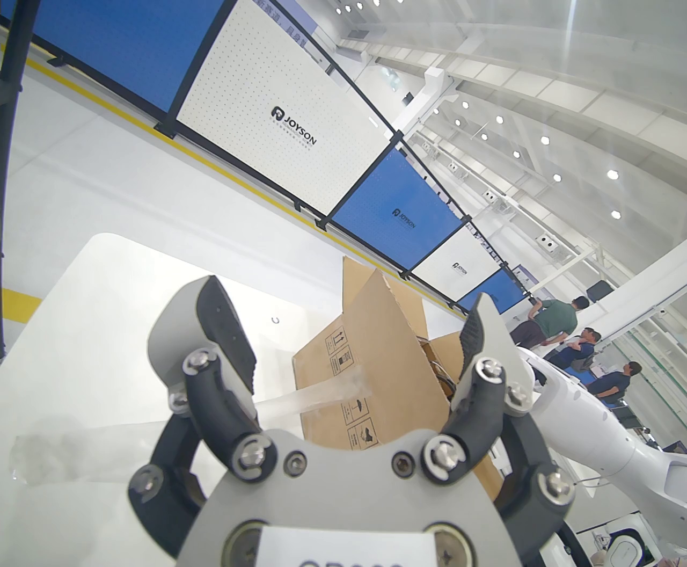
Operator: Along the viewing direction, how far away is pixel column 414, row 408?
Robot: roughly 0.293 metres
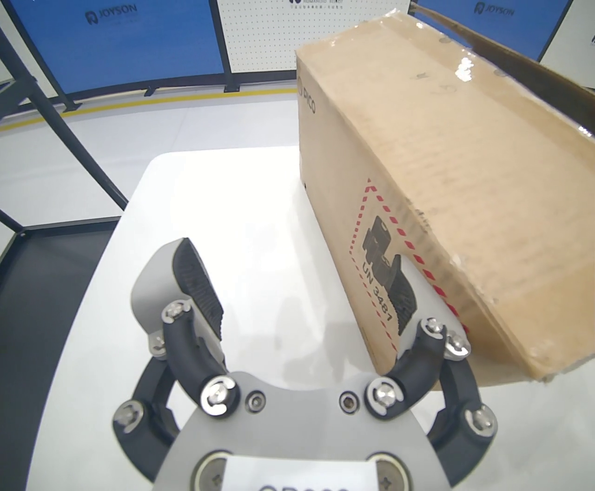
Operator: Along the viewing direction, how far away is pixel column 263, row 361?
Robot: roughly 0.214 metres
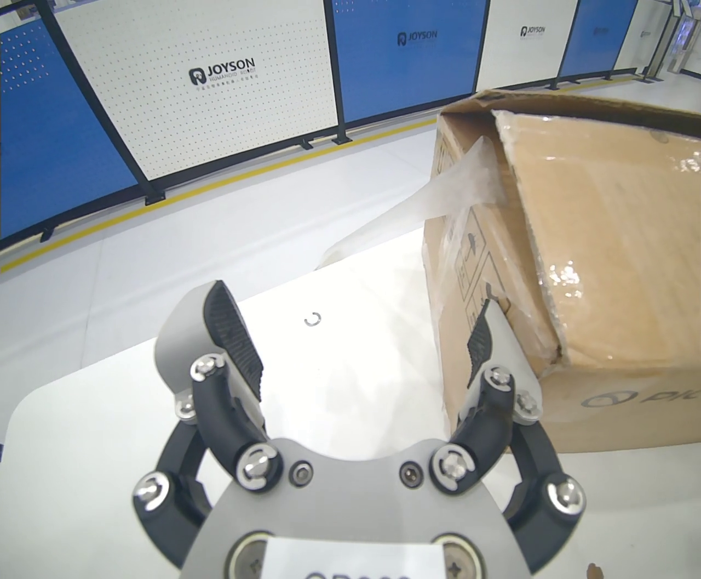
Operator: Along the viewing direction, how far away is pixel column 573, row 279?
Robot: roughly 0.089 metres
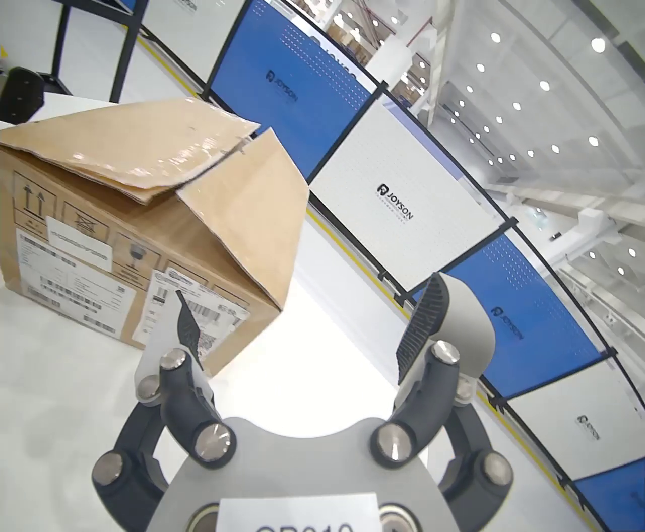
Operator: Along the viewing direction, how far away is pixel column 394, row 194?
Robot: roughly 2.177 metres
